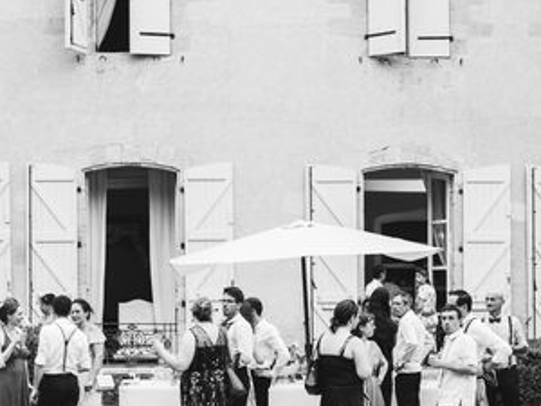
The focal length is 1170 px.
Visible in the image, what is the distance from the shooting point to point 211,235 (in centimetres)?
1351

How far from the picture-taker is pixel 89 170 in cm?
1359

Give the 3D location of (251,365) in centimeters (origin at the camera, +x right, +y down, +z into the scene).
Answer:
(-16, 136, 976)

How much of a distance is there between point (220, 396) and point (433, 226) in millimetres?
6598

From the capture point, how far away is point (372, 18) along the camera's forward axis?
45.7 feet

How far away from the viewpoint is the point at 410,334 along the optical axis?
31.6 ft

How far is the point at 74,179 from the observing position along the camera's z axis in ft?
44.0

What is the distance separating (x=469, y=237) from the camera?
45.5 feet

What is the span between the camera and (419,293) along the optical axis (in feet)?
35.6

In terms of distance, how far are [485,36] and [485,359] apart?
5816 mm

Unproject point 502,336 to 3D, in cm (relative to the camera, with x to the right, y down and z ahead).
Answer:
(193, 112, 987)

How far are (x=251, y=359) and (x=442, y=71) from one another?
5672mm

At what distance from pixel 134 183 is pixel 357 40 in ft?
10.5

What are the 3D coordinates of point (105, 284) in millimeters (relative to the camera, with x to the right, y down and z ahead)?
(-2065, 1015, 14480)

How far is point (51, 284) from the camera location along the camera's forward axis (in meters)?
13.2

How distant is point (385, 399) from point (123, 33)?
617 cm

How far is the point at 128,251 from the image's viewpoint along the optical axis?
14471 mm

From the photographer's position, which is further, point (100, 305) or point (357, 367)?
point (100, 305)

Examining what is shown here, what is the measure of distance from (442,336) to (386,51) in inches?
151
